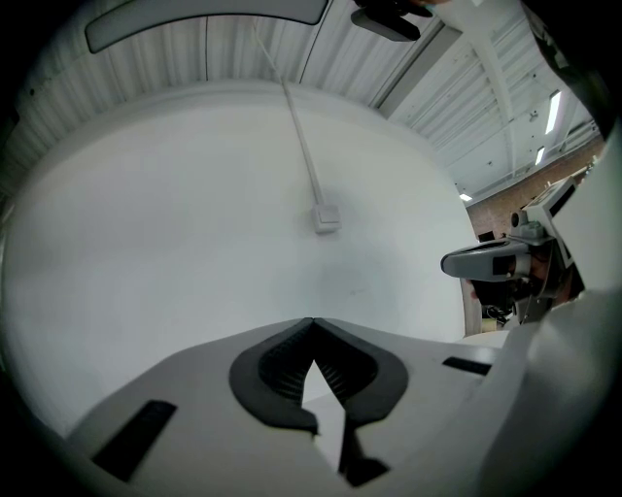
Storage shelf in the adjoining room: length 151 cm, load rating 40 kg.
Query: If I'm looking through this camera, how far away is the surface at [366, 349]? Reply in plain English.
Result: The surface at [366, 349] has a depth from the camera of 6 centimetres.
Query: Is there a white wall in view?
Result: Yes, there is.
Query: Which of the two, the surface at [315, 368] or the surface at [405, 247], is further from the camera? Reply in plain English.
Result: In terms of distance to the camera, between the surface at [315, 368] and the surface at [405, 247] the larger belongs to the surface at [405, 247].
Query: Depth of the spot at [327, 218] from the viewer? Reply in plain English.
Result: From where the picture was taken, the spot at [327, 218] is about 46 centimetres away.
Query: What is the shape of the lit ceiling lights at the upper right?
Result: Long and rectangular
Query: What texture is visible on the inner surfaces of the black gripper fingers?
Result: The inner surfaces of the fingers have a ribbed texture.
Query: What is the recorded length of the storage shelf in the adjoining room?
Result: The recorded length of the storage shelf is 151 cm.
